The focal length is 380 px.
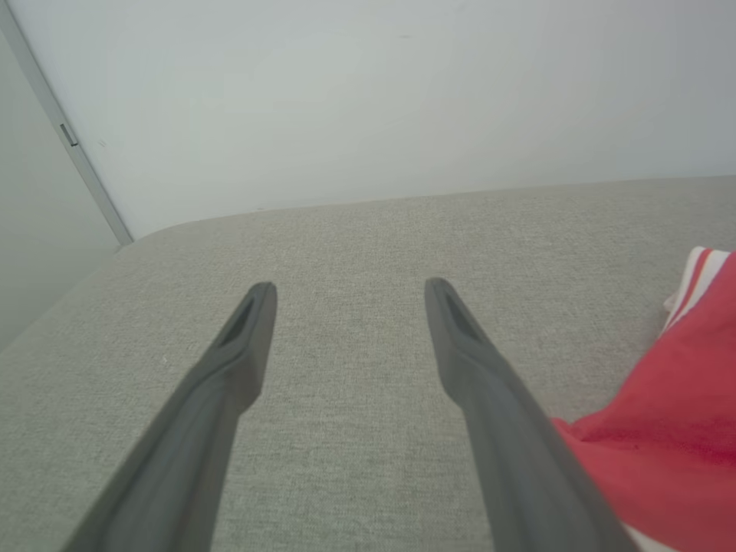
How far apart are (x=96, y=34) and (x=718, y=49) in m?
0.857

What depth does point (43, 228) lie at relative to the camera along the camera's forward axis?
1.824 feet

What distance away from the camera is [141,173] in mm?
641

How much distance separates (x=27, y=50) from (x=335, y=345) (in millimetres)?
681

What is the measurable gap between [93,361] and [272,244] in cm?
17.7

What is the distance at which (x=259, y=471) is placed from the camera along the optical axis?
0.187 m

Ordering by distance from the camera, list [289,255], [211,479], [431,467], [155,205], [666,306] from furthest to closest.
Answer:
1. [155,205]
2. [289,255]
3. [666,306]
4. [431,467]
5. [211,479]

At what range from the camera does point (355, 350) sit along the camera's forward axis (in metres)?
0.238

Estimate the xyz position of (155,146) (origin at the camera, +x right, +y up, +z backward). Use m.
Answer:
(-0.352, 0.214, -0.610)

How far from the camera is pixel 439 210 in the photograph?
1.296ft

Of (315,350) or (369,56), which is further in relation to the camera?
(369,56)

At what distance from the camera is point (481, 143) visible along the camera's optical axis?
554 mm

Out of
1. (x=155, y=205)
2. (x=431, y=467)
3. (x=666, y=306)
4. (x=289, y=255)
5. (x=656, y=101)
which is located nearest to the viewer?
(x=431, y=467)

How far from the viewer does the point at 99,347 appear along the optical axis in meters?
0.286

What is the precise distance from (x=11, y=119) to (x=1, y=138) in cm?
3.4

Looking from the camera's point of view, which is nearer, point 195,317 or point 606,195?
point 195,317

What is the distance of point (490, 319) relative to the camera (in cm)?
24.2

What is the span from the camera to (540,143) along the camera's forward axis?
54.4 centimetres

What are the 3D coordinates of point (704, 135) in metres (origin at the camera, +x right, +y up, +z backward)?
(0.484, 0.202, -0.511)

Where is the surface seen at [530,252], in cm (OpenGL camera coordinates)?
(13.0, 1.9, -29.6)

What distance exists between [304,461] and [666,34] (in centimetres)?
63.6

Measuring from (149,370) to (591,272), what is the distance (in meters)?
0.315

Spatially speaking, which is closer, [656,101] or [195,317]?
[195,317]
